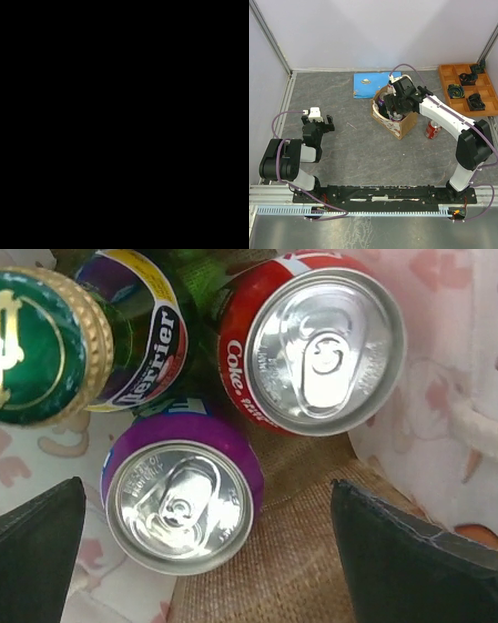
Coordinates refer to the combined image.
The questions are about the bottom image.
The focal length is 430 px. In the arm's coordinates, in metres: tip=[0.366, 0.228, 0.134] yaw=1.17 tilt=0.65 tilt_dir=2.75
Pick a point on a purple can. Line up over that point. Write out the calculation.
Purple can: pixel (179, 508)
Where the gripper would land: (206, 491)
Offset right in the picture ≈ -0.009 m
Offset up in the picture ≈ -0.006 m
Picture right, in the arm's axes = (cos(yaw), sin(yaw)) = (cos(1.17), sin(1.17)) = (0.390, 0.921)
Picture up, in the arm's axes = (-sin(yaw), cos(yaw)) = (-0.921, 0.390)
Move = offset right × picture right + offset up × picture up = -0.009 × (0.390, 0.921) + (-0.006) × (-0.921, 0.390) = (0.002, -0.011) m
Goal = tip + move = (0.366, 0.228) + (0.002, -0.011) = (0.368, 0.217) m
Distance to move = √(0.002² + (-0.011)²) = 0.011 m
Lined up to begin with (within 0.02 m)? 0.011 < 0.02, so yes
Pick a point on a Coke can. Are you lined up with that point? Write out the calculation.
Coke can: pixel (328, 356)
Where the gripper would land: (206, 491)
Offset right in the picture ≈ 0.039 m
Offset up in the picture ≈ 0.046 m
Picture right, in the arm's axes = (cos(yaw), sin(yaw)) = (cos(1.17), sin(1.17)) = (0.390, 0.921)
Picture up, in the arm's axes = (-sin(yaw), cos(yaw)) = (-0.921, 0.390)
Move = offset right × picture right + offset up × picture up = 0.039 × (0.390, 0.921) + 0.046 × (-0.921, 0.390) = (-0.027, 0.054) m
Goal = tip + move = (0.366, 0.228) + (-0.027, 0.054) = (0.339, 0.282) m
Distance to move = √((-0.027)² + 0.054²) = 0.060 m
Lined up (within 0.02 m)? 0.060 ≥ 0.02, so no
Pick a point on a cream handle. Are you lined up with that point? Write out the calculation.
Cream handle: pixel (484, 436)
Where the gripper would land: (206, 491)
Offset right in the picture ≈ 0.080 m
Offset up in the picture ≈ 0.025 m
Picture right, in the arm's axes = (cos(yaw), sin(yaw)) = (cos(1.17), sin(1.17)) = (0.390, 0.921)
Picture up, in the arm's axes = (-sin(yaw), cos(yaw)) = (-0.921, 0.390)
Move = offset right × picture right + offset up × picture up = 0.080 × (0.390, 0.921) + 0.025 × (-0.921, 0.390) = (0.008, 0.083) m
Goal = tip + move = (0.366, 0.228) + (0.008, 0.083) = (0.374, 0.311) m
Distance to move = √(0.008² + 0.083²) = 0.083 m
Lined up (within 0.02 m)? 0.083 ≥ 0.02, so no
